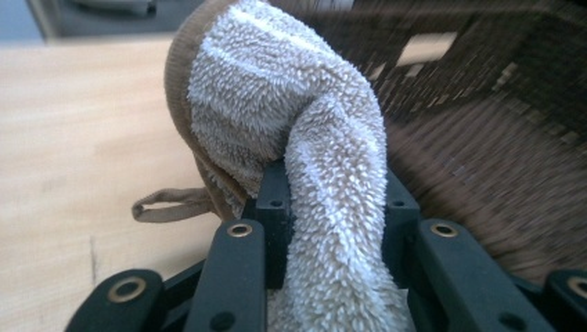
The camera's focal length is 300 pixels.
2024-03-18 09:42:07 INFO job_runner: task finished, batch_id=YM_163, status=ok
<question>What distance separates the point seen at column 291, row 125 from the camera? I need it in cm. No need to be exact.</question>
<answer>9 centimeters</answer>
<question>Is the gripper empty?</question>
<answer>No, it's holding fluffy cloth.</answer>
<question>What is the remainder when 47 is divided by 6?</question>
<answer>5</answer>
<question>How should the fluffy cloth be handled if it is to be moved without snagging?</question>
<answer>Keep a firm grip on the fabric and lift it clear so its loop doesn't catch on anything.</answer>
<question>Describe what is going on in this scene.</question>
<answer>A dark gripper is holding a fluffy greyish cloth with a brown edge and a small loop. Behind it are a light wooden surface and a dark brown woven-looking basket.</answer>
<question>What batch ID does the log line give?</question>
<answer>YM_163</answer>
